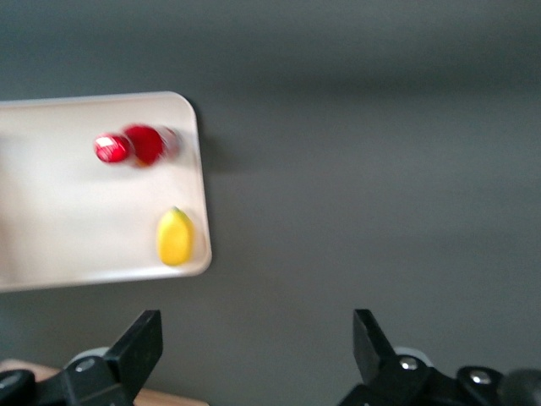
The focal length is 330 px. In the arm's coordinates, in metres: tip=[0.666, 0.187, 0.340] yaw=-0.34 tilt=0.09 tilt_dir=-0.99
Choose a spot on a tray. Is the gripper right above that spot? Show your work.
Tray: pixel (76, 211)
Going straight down, the gripper lands at: (253, 198)
Error right in the picture ≈ -0.259 m
Error up in the picture ≈ -0.010 m
Picture right, in the arm's axes = (cos(yaw), sin(yaw)) = (cos(-0.34), sin(-0.34)) = (0.943, -0.333)
Picture up, in the arm's axes = (-sin(yaw), cos(yaw)) = (0.333, 0.943)
Move = error right * picture right + error up * picture up = -0.259 * (0.943, -0.333) + (-0.010) * (0.333, 0.943) = (-0.248, 0.077) m
New position = tip + move = (0.666, 0.187) + (-0.248, 0.077) = (0.418, 0.264) m
Distance to move = sqrt((-0.248)^2 + 0.077^2) = 0.260 m
Lined up (within 0.02 m)? 0.260 >= 0.02, so no
